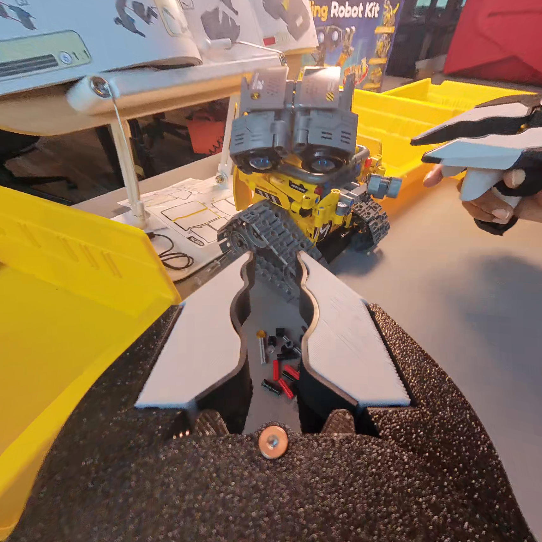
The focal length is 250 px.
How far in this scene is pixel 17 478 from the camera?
0.120 m

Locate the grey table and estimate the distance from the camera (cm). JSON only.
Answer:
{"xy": [469, 322], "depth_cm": 23.1}

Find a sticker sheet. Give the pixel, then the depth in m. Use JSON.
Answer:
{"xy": [190, 214], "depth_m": 0.333}

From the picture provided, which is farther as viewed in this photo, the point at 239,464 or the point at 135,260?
the point at 135,260

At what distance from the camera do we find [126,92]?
7.05 inches

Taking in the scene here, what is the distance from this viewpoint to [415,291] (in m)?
0.260

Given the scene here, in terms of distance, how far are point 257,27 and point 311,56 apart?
309 mm

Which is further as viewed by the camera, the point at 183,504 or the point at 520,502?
the point at 520,502

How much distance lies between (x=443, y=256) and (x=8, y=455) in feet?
1.282

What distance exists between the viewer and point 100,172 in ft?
6.869

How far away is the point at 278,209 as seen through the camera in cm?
22.1

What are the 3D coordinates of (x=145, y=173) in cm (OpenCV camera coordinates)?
(-91.3, -70.3, 193.6)

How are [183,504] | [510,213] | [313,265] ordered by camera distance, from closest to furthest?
[183,504] → [313,265] → [510,213]

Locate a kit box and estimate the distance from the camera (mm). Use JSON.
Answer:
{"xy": [355, 33], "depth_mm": 502}

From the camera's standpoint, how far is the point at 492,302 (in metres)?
0.248

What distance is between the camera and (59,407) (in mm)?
139

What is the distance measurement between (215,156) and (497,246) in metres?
0.487

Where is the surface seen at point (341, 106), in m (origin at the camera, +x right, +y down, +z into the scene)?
(0.046, -0.106, 0.168)

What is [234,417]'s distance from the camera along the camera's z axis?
0.577 feet
